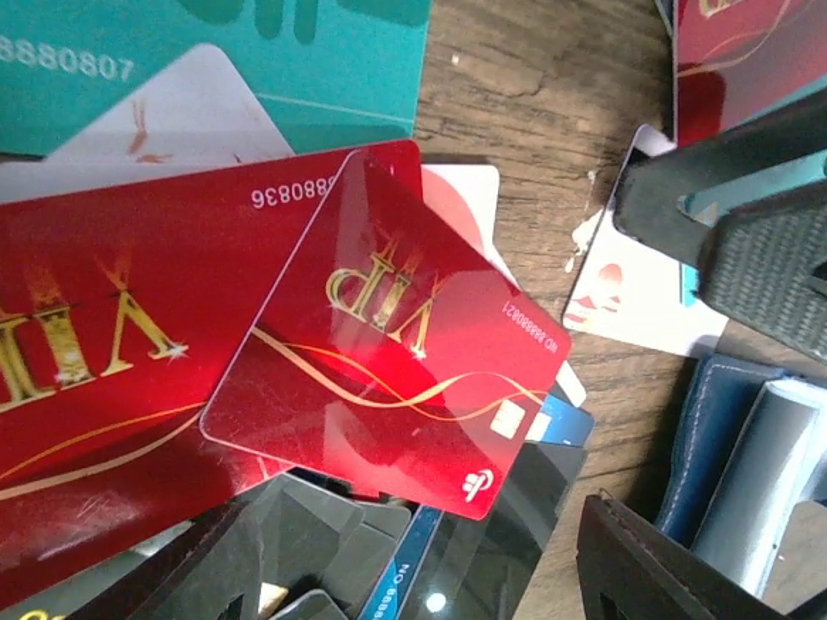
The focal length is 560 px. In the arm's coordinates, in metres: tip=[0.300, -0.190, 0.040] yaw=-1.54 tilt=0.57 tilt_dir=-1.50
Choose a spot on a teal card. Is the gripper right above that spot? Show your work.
Teal card: at (328, 56)
Spot straight below the gripper: (360, 466)
Gap right in the image ≈ 0.002 m
Gap up in the image ≈ 0.075 m
Image right, in the arm's axes = (cos(yaw), sin(yaw)) = (cos(-1.54), sin(-1.54)) = (0.031, -1.000)
Image up, in the arm's axes = (-sin(yaw), cos(yaw)) = (1.000, 0.031)
Move = gap right * image right + gap up * image up = 0.002 * (0.031, -1.000) + 0.075 * (1.000, 0.031) = (0.075, 0.000) m
Goal = tip + move = (0.300, -0.190) + (0.075, 0.000) = (0.375, -0.190) m
Distance to move = sqrt(0.075^2 + 0.000^2) = 0.075 m
Lined up (within 0.02 m)? 0.075 >= 0.02, so no
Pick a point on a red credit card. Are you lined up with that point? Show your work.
Red credit card: at (397, 368)
Spot straight below the gripper: (360, 466)
Gap right in the image ≈ 0.011 m
Gap up in the image ≈ 0.019 m
Image right, in the arm's axes = (cos(yaw), sin(yaw)) = (cos(-1.54), sin(-1.54)) = (0.031, -1.000)
Image up, in the arm's axes = (-sin(yaw), cos(yaw)) = (1.000, 0.031)
Move = gap right * image right + gap up * image up = 0.011 * (0.031, -1.000) + 0.019 * (1.000, 0.031) = (0.019, -0.010) m
Goal = tip + move = (0.300, -0.190) + (0.019, -0.010) = (0.319, -0.200) m
Distance to move = sqrt(0.019^2 + (-0.010)^2) = 0.021 m
Lined up (within 0.02 m)? 0.021 >= 0.02, so no
